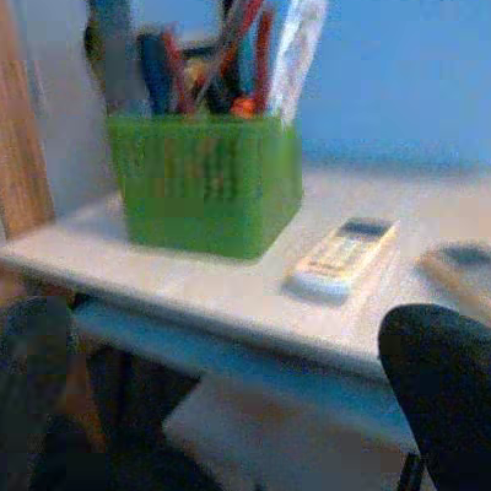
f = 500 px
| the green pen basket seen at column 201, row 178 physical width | 11.8 centimetres |
